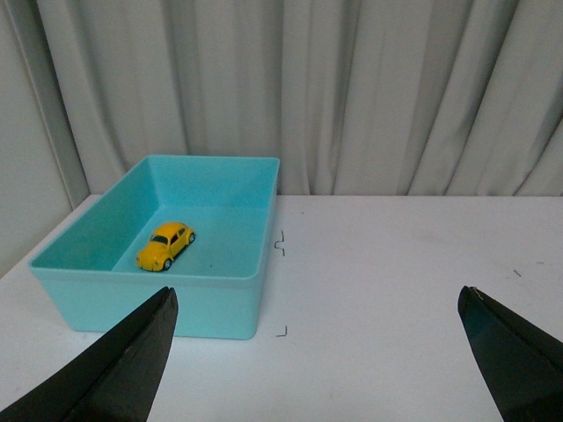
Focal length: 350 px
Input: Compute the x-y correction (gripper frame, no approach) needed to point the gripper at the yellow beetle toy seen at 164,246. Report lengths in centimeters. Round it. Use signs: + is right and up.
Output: (-17, -21)
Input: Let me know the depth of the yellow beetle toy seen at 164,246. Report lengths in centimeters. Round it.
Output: 48
